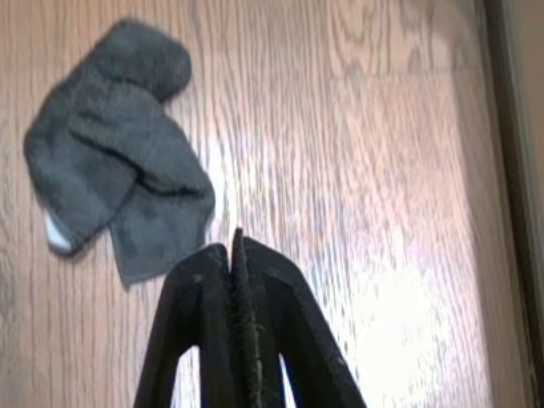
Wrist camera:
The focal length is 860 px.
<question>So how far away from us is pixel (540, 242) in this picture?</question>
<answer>Roughly 61.9 centimetres.</answer>
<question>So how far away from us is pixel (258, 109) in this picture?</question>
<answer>Roughly 67.8 centimetres.</answer>
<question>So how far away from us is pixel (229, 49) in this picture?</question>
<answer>Roughly 68.8 centimetres.</answer>
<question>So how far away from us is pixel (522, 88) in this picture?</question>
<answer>Roughly 63.9 centimetres.</answer>
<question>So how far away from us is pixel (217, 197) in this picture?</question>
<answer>Roughly 65.6 centimetres.</answer>
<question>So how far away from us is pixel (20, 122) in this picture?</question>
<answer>Roughly 65.9 centimetres.</answer>
